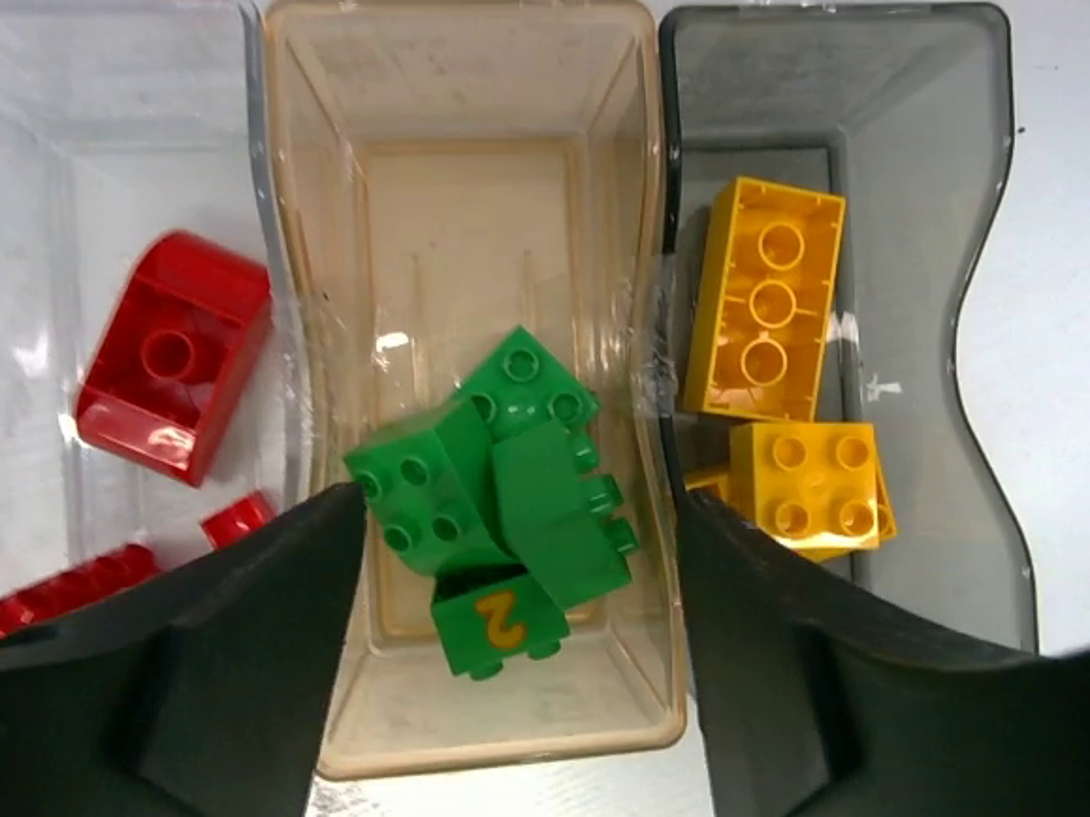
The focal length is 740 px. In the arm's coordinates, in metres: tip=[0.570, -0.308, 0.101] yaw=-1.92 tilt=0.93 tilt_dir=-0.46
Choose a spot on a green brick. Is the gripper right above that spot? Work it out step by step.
Green brick: pixel (494, 614)
Spot straight below the gripper: (505, 495)
Error right in the picture: about -0.001 m
Error up in the picture: about -0.029 m
Picture right, in the arm's axes = (cos(yaw), sin(yaw)) = (cos(-1.92), sin(-1.92)) = (-0.342, -0.940)
Picture up, in the arm's axes = (-sin(yaw), cos(yaw)) = (0.940, -0.342)
Move = error right * picture right + error up * picture up = -0.001 * (-0.342, -0.940) + (-0.029) * (0.940, -0.342) = (-0.027, 0.011) m
Goal = tip + move = (0.570, -0.308) + (-0.027, 0.011) = (0.543, -0.297) m
Distance to move = sqrt((-0.027)^2 + 0.011^2) = 0.029 m
Lined up (within 0.02 m)? 0.029 >= 0.02, so no
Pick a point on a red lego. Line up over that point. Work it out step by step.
Red lego: pixel (187, 330)
Spot straight below the gripper: (505, 495)
Error right in the picture: about -0.078 m
Error up in the picture: about 0.040 m
Picture right, in the arm's axes = (cos(yaw), sin(yaw)) = (cos(-1.92), sin(-1.92)) = (-0.342, -0.940)
Picture up, in the arm's axes = (-sin(yaw), cos(yaw)) = (0.940, -0.342)
Move = error right * picture right + error up * picture up = -0.078 * (-0.342, -0.940) + 0.040 * (0.940, -0.342) = (0.064, 0.060) m
Goal = tip + move = (0.570, -0.308) + (0.064, 0.060) = (0.634, -0.248) m
Distance to move = sqrt(0.064^2 + 0.060^2) = 0.088 m
Lined up to begin with (within 0.02 m)? 0.088 >= 0.02, so no
